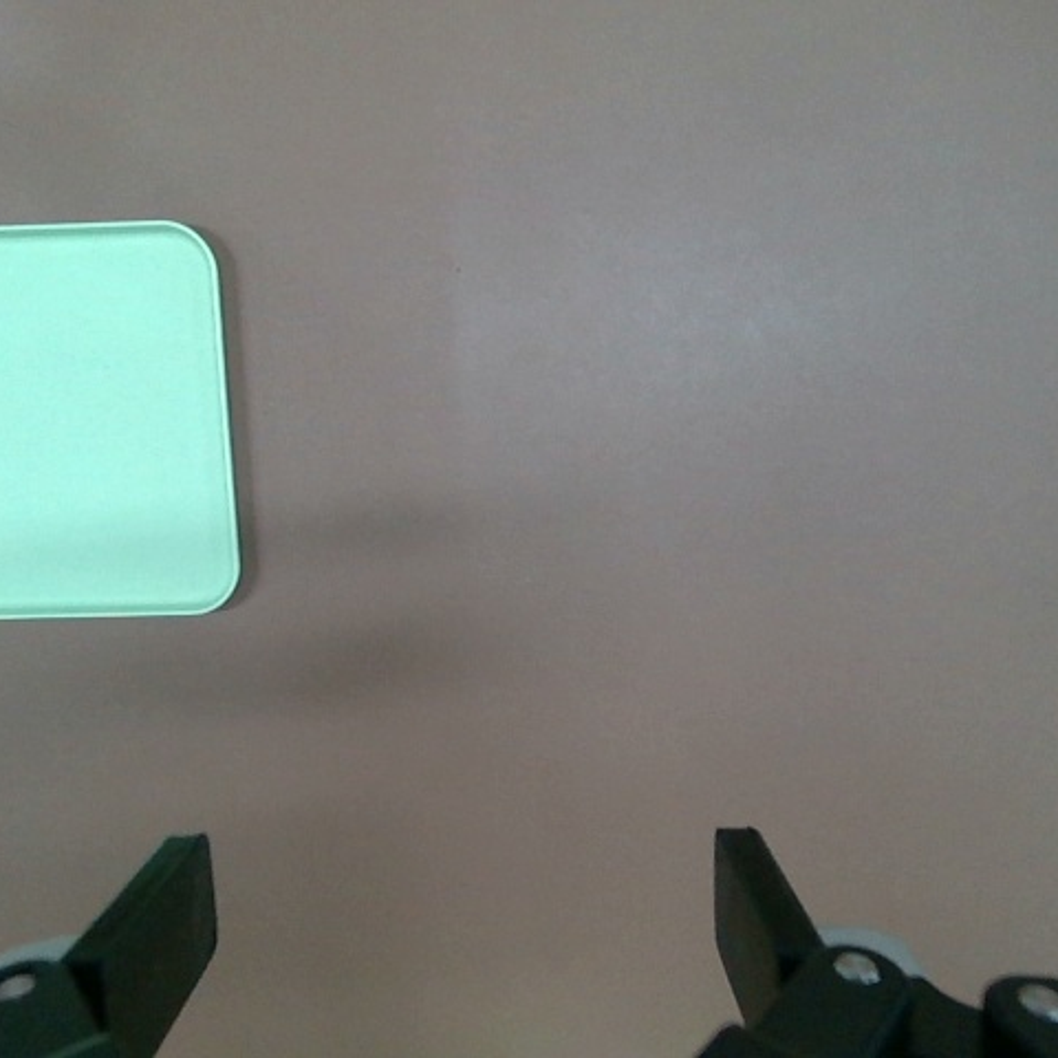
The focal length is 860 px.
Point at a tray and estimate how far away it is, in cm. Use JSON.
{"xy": [23, 441], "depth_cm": 58.5}
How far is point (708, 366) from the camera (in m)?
0.576
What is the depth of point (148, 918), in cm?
12.3
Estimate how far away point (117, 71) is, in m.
0.552
